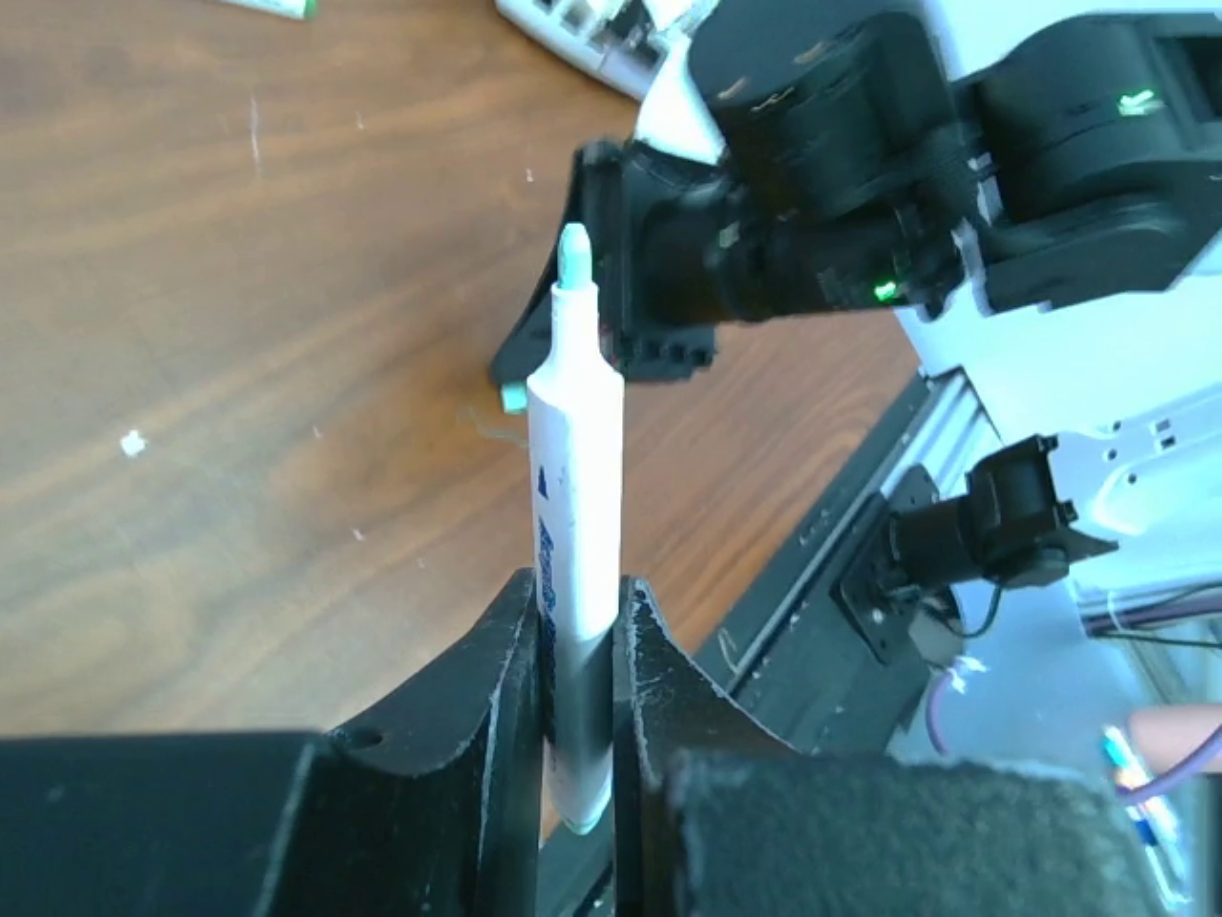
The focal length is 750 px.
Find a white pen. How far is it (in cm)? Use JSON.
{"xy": [575, 392], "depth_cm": 9.4}
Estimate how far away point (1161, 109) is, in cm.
20.3
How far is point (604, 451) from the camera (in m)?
0.10
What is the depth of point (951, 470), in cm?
69.7
